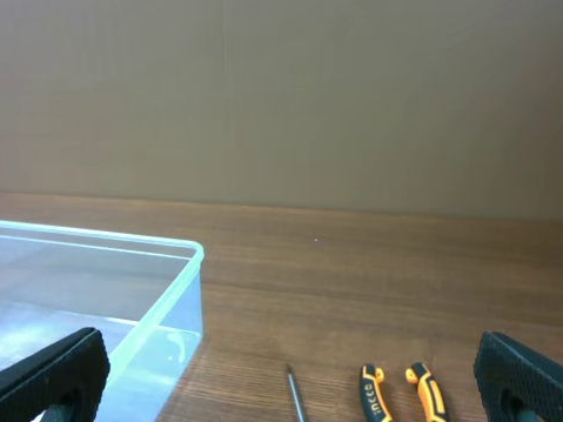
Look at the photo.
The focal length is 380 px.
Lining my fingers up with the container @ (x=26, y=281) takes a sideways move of 11 inches to the left.
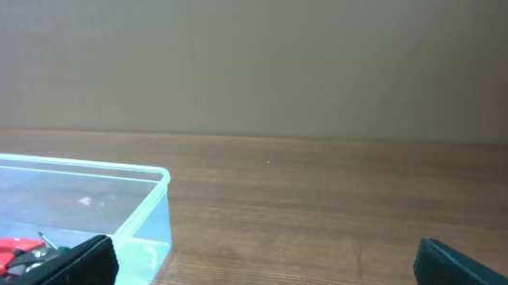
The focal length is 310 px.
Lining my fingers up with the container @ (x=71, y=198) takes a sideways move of 9 inches to the left.
